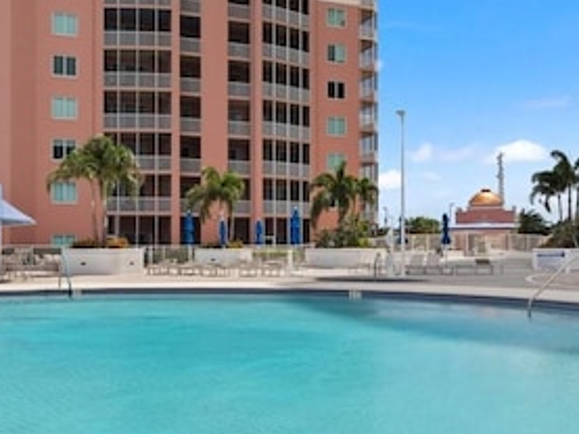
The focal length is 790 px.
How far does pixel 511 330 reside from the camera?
1527 cm

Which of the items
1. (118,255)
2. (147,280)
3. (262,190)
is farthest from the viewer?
(262,190)

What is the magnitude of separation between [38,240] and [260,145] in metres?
15.3

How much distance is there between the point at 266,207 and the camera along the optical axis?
51065 millimetres

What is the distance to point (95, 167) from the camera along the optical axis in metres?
34.7

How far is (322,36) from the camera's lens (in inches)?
2190

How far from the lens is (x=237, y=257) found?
122 feet

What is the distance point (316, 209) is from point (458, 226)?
29154 millimetres

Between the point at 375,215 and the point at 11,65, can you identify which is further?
the point at 375,215

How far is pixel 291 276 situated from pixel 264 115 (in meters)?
24.1

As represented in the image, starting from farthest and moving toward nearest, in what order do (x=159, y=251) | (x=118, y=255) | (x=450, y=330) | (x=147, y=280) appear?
(x=159, y=251) → (x=118, y=255) → (x=147, y=280) → (x=450, y=330)

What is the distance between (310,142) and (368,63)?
352 inches

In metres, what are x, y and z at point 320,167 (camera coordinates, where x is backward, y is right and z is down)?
(-54.22, 2.05, -3.32)

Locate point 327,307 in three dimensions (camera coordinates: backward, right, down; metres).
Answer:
(-19.54, 0.90, 2.24)

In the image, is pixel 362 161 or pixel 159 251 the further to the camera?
pixel 362 161

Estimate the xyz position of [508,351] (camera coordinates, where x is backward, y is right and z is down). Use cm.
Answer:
(-1272, 343, 213)

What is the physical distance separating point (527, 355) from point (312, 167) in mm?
41882

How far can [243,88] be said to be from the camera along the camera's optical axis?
5100 centimetres

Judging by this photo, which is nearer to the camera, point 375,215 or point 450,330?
point 450,330

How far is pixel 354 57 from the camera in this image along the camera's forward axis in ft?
186

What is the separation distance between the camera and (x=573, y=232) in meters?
38.3

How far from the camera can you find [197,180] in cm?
4903

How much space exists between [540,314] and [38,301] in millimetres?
12512
